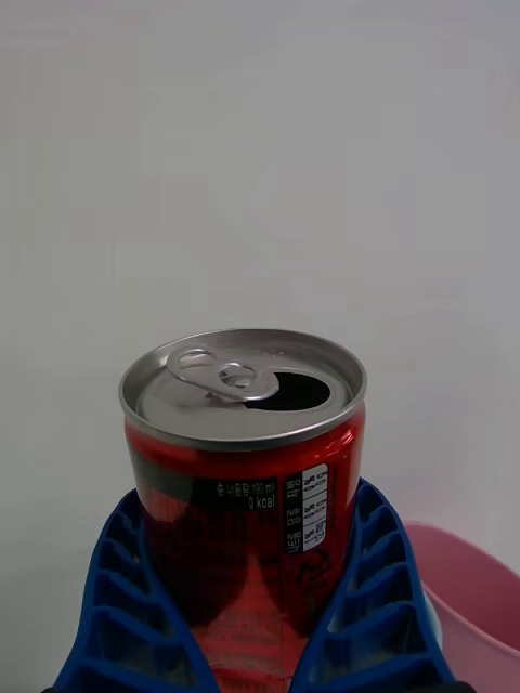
1. Report the depth value at the spot at pixel column 401, row 10. Answer in cm. Answer in JSON.
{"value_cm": 32.2}
2. Can you tell how far the spot at pixel column 449, row 248 is from the camera (cm)? Answer in JSON.
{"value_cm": 38.8}
3. Tell me which of the spot at pixel column 245, row 233 and the spot at pixel column 398, row 355 sits nearer to the lens. Answer in JSON.
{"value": "spot at pixel column 245, row 233"}
4. Give the depth of the spot at pixel column 434, row 191 relative to the camera. Answer in cm. Answer in JSON.
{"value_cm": 36.8}
5. How far does the camera sit from the spot at pixel column 491, row 433 (cm)? Answer in JSON.
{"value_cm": 46.5}
6. Give an estimate of the distance between the spot at pixel column 398, row 355 and the spot at pixel column 245, row 233. Answer in cm. Answer in JSON.
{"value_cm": 18.5}
7. Depth estimate for the spot at pixel column 412, row 389, please. Answer in cm. Answer in JSON.
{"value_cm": 41.3}
